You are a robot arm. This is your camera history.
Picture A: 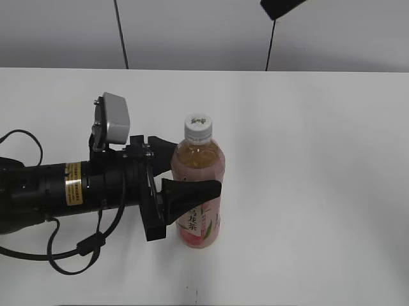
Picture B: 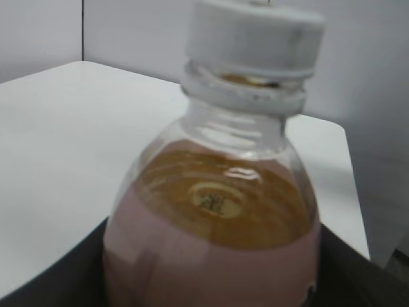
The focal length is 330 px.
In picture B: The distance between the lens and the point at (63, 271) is 7.4 cm.
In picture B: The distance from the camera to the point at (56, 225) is 29.4 cm.
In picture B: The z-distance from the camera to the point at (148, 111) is 53.9 cm.
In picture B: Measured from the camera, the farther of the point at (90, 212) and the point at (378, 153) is the point at (378, 153).
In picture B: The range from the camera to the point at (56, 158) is 38.5 cm.
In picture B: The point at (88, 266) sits 7.8 cm from the camera.
